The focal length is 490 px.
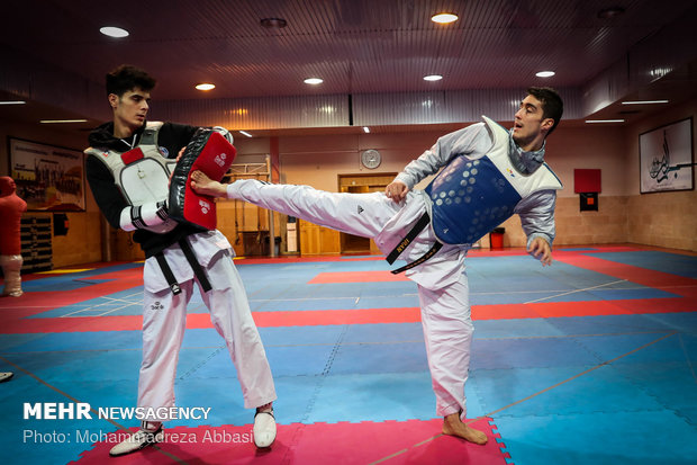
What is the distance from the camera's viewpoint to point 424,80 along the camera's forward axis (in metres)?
11.5

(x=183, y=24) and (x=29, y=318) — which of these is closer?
(x=29, y=318)

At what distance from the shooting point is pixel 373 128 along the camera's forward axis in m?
13.8

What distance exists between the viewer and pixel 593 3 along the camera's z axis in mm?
7340

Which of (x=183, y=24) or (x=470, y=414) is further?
(x=183, y=24)

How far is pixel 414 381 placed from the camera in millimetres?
3402

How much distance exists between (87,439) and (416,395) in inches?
75.6

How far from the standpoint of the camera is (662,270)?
27.3 ft

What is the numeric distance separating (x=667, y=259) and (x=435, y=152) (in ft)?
31.2

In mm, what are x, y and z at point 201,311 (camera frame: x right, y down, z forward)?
(-1861, 998, 6152)

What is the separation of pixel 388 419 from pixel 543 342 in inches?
80.1

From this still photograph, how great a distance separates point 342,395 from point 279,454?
840 millimetres

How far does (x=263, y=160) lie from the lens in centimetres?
1505

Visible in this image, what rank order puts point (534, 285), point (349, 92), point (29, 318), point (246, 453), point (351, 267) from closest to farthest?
point (246, 453), point (29, 318), point (534, 285), point (351, 267), point (349, 92)

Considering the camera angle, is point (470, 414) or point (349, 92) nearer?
point (470, 414)

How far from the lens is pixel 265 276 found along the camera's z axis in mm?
9680

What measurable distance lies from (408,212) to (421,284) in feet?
1.26

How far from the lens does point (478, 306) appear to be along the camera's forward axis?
5.87 m

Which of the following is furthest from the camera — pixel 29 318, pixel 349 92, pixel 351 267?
pixel 349 92

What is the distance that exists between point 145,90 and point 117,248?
44.9 ft

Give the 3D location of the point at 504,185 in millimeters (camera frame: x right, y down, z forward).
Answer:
(793, -240, 2469)

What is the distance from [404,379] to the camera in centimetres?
343

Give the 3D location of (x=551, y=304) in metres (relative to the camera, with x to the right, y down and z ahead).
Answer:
(2.43, 0.86, 5.80)
